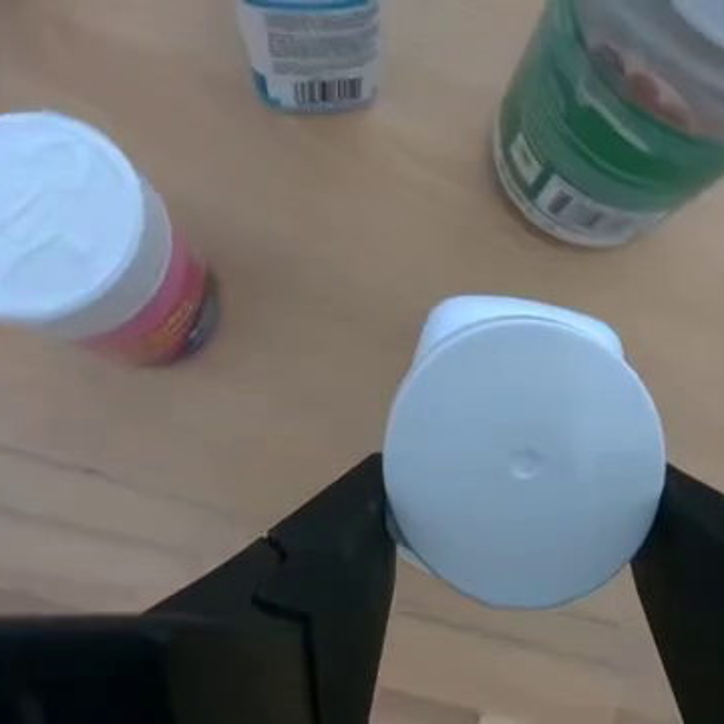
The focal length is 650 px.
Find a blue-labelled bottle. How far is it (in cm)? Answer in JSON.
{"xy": [306, 47], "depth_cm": 16.7}
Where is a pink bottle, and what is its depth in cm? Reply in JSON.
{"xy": [57, 240], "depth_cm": 11.5}
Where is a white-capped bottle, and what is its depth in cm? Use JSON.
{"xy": [519, 453], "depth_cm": 8.7}
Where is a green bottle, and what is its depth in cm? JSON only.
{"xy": [662, 111], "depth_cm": 13.4}
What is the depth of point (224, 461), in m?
0.189
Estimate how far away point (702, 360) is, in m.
0.216
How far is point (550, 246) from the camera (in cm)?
21.3
